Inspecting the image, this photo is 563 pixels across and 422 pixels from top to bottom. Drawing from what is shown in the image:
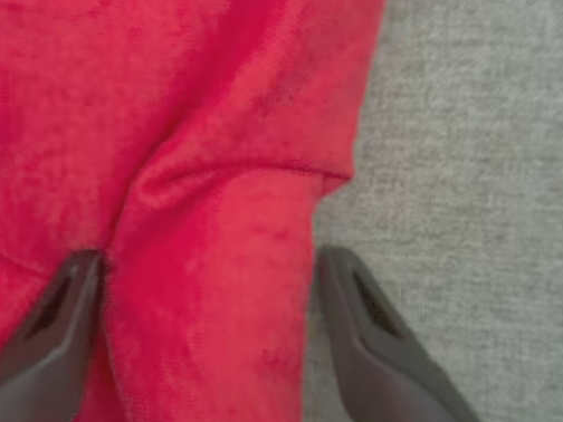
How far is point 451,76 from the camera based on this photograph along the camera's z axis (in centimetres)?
10.2

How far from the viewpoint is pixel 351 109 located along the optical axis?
0.315 feet

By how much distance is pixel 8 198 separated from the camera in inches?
3.63

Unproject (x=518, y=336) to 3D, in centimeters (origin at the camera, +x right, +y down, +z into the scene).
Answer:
(3.8, 2.1, 9.7)

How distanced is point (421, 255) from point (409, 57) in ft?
0.113

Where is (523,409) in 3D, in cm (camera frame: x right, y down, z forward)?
(3.9, 3.2, 9.6)

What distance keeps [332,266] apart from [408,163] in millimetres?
22

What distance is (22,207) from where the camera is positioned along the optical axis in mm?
93

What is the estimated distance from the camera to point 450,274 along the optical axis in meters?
0.098

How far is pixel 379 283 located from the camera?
0.097 m

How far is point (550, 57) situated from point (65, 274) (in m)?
0.091

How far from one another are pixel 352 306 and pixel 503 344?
1.07 inches

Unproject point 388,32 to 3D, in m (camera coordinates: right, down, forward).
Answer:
(0.018, -0.031, 0.102)

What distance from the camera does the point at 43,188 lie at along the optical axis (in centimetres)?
9.3

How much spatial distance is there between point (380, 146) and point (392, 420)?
0.045 m

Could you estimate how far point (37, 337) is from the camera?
78 millimetres

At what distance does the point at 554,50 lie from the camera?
4.06 inches

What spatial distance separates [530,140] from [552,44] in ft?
0.057
